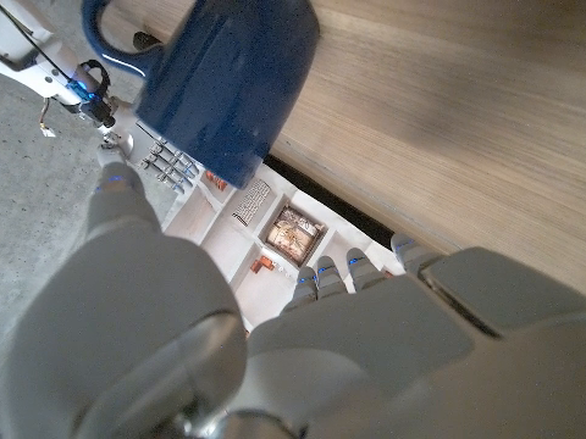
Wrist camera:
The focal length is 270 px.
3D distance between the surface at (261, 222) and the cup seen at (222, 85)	658 millimeters.
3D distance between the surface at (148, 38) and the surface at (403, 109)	484 millimeters.
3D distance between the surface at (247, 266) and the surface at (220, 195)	254 millimeters.
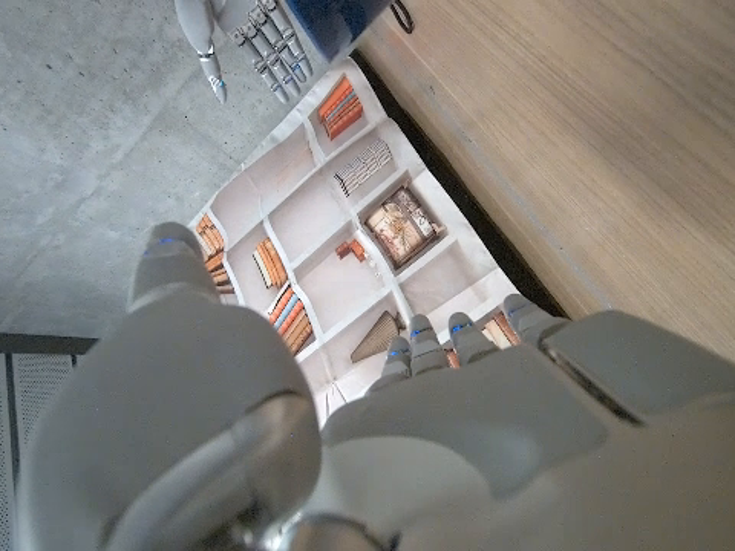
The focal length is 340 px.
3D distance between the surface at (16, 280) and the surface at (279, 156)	994 millimeters.
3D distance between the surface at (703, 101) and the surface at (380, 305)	600 millimeters.
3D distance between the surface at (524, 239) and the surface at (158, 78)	973 millimeters.
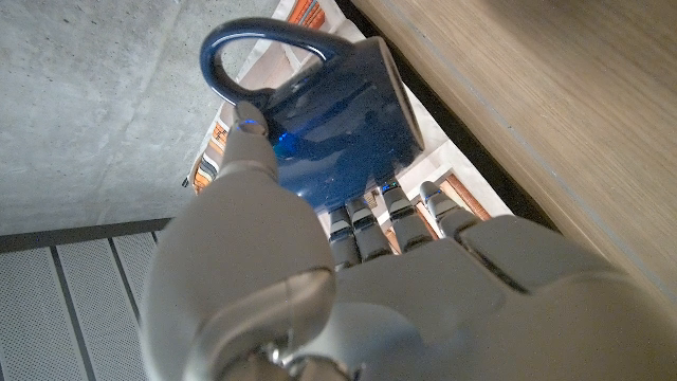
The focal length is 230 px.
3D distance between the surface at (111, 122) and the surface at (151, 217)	729 millimeters.
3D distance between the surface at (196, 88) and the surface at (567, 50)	1203 millimeters.
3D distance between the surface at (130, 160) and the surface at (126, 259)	533 millimeters.
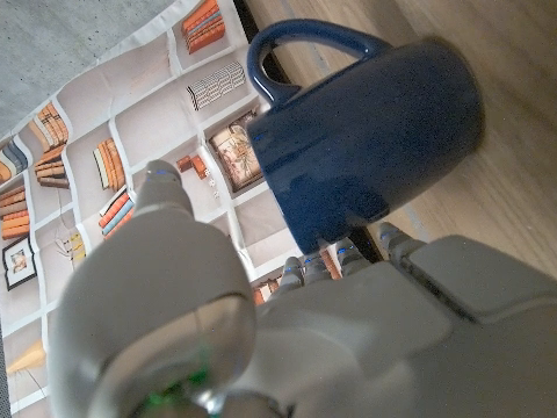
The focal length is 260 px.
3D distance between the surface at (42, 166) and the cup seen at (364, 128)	870 millimeters.
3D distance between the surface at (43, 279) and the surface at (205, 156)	482 millimeters.
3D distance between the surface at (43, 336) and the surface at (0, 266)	231 millimeters.
